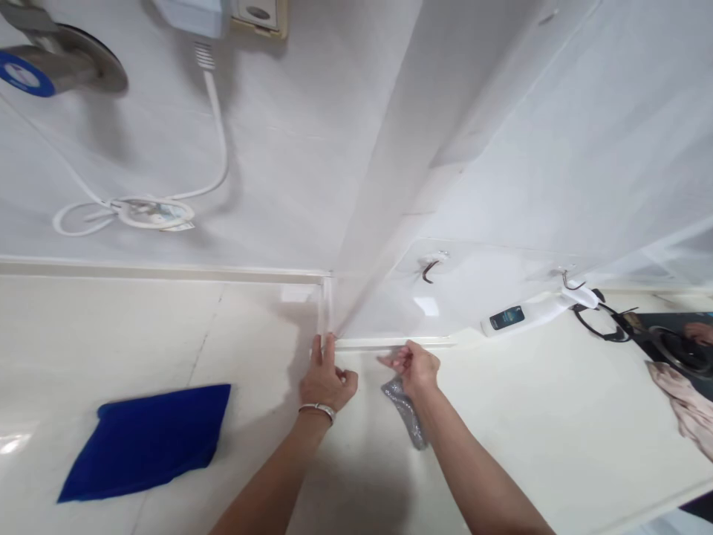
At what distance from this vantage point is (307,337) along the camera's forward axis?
493 millimetres

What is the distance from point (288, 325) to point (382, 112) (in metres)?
0.485

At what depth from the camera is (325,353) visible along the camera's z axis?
431 millimetres

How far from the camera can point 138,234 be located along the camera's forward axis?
0.422m

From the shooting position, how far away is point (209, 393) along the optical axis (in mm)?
402

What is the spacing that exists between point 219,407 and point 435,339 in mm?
395

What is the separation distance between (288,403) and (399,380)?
0.654ft

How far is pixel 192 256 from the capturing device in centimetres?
47.9

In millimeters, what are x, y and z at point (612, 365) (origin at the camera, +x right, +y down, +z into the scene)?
(703, 356, 598)

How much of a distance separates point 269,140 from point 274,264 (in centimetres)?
30.6

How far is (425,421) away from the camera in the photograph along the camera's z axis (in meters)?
0.362

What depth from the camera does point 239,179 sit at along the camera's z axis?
330 millimetres

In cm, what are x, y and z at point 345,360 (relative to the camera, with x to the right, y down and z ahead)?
(-2.0, 24.3, 48.4)

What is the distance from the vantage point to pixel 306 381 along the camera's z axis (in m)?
0.405

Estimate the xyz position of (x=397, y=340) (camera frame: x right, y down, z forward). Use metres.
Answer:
(0.083, 0.190, 0.475)

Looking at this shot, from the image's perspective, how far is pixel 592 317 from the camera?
2.393 ft

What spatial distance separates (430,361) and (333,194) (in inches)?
15.77
